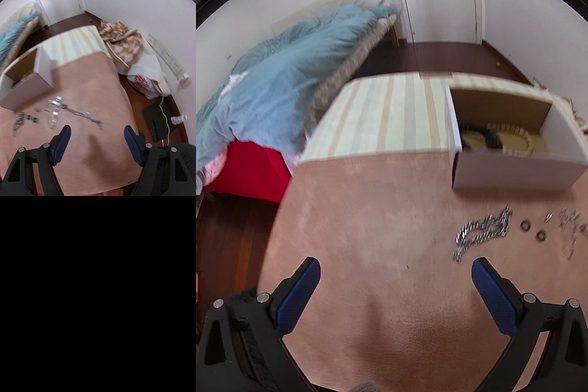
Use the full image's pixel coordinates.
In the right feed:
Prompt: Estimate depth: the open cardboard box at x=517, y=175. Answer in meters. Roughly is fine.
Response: 0.17 m

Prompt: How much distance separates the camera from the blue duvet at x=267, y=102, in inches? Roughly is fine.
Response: 11 in

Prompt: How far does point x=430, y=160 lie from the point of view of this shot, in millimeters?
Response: 240 mm

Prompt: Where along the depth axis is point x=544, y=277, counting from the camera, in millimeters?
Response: 140 mm

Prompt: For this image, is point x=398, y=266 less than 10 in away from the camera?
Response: Yes

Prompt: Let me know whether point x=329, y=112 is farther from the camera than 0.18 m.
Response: Yes

